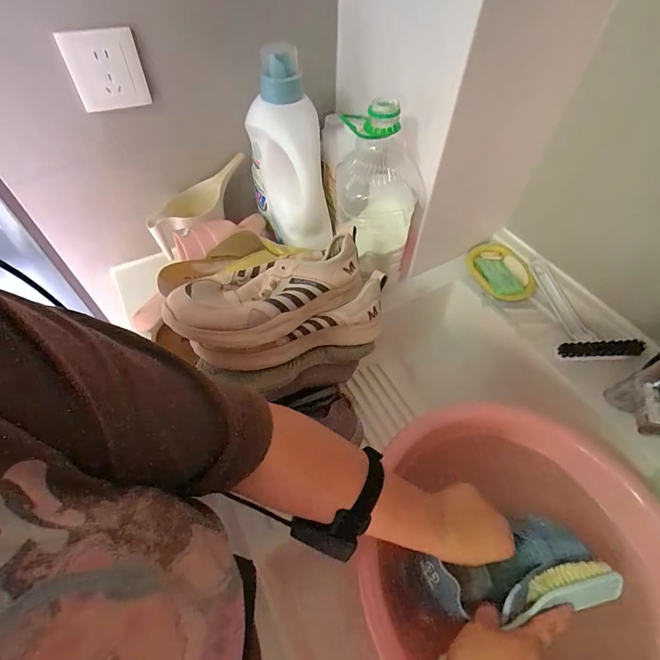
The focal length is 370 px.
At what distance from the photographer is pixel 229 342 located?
397 millimetres

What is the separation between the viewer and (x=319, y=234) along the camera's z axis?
0.618 m

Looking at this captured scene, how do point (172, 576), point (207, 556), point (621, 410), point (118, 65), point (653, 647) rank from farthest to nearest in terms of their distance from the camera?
point (621, 410) → point (118, 65) → point (653, 647) → point (207, 556) → point (172, 576)

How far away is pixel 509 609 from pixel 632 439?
0.320m

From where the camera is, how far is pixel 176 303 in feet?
1.274

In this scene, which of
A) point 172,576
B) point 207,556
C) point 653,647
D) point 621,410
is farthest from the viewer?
point 621,410

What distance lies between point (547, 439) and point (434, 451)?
153mm

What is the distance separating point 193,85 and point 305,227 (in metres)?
0.250

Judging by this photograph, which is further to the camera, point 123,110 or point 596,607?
point 123,110

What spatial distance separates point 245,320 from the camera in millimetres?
404

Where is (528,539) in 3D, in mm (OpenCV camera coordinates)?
(248, 261, 459)

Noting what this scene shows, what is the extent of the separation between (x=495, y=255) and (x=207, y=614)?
70.1 cm

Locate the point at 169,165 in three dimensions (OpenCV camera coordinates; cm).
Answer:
(-26.7, -27.4, 61.5)

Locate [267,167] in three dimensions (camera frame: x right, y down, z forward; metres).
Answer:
(-0.099, -0.261, 0.591)

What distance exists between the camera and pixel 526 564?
1.452ft

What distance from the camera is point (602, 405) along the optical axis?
1.864 ft

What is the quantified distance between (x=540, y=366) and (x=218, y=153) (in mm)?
651

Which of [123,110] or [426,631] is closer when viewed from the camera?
[426,631]

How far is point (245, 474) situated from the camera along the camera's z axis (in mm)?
304

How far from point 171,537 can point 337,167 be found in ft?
1.690

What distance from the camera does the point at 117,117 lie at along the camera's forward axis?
0.524 m

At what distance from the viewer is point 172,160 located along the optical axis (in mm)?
607

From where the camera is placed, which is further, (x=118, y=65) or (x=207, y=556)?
(x=118, y=65)
